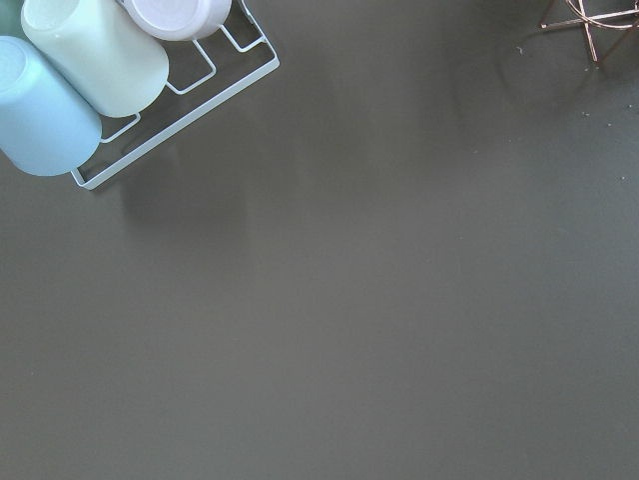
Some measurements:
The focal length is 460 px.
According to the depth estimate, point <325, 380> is 40.8 centimeters from the camera.
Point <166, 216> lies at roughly 44.6 centimeters from the camera.
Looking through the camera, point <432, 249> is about 41.3 centimeters away.
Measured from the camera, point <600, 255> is 39.6 centimeters away.
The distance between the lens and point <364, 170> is 42.9 centimeters.
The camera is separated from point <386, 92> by 43.7 centimeters.
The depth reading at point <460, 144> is 42.3 centimeters.
